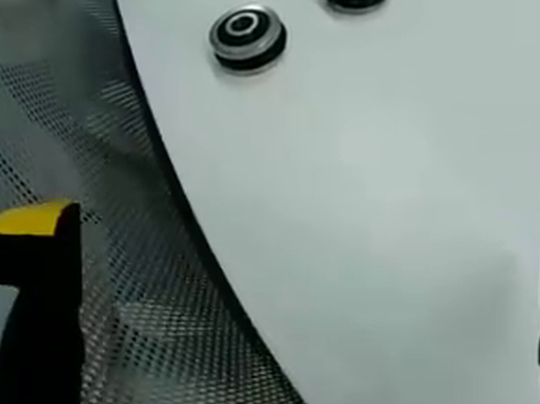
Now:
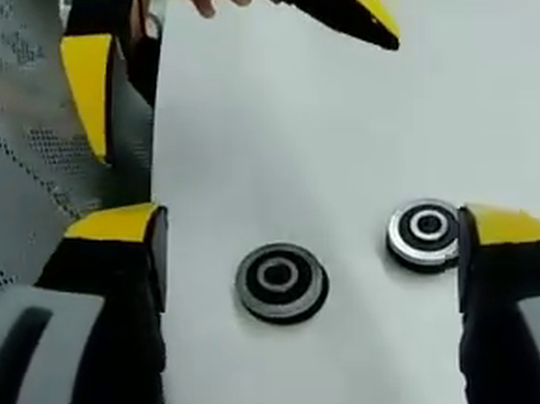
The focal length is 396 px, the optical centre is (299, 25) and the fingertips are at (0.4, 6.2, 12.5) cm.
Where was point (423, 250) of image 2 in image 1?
out of view
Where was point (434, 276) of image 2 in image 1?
[369, 8]
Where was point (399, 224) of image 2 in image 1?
out of view
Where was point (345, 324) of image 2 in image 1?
[306, 55]
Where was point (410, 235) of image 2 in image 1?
out of view
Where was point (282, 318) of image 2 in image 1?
[252, 58]
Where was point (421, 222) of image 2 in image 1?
out of view
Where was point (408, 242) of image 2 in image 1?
out of view
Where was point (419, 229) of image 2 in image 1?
out of view
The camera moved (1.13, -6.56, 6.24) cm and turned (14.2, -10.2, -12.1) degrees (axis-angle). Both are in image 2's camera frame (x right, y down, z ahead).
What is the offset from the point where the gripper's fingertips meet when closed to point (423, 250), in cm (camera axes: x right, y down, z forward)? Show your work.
Same point in image 1: out of view, so can't triangulate
Depth by eye ~ 16.4 cm
Right of the camera ~ 6.1 cm
Down from the camera ~ 11.0 cm
Offset = (right, down, depth) - fingertips = (6.1, 11.0, 16.4) - (0.4, 6.2, 12.5) = (5.7, 4.8, 3.9) cm
Between the fingers? no
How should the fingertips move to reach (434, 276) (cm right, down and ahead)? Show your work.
Same point in image 1: (369, 8)
Lens distortion: too large to triangulate
Depth by eye ~ 16.2 cm
Right of the camera ~ 6.8 cm
Down from the camera ~ 12.7 cm
Offset = (right, down, depth) - fingertips = (6.8, 12.7, 16.2) - (0.4, 6.2, 12.5) = (6.4, 6.5, 3.7) cm
Between the fingers? no
